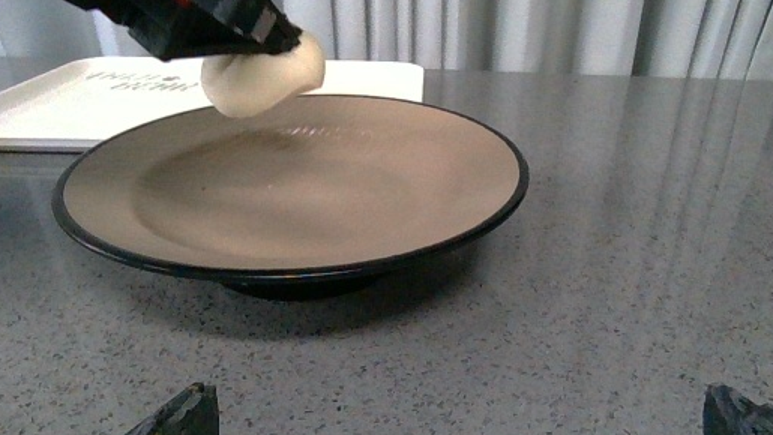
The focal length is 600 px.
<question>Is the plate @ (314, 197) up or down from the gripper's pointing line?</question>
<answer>Down.</answer>
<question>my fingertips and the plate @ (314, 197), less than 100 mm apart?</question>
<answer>No.</answer>
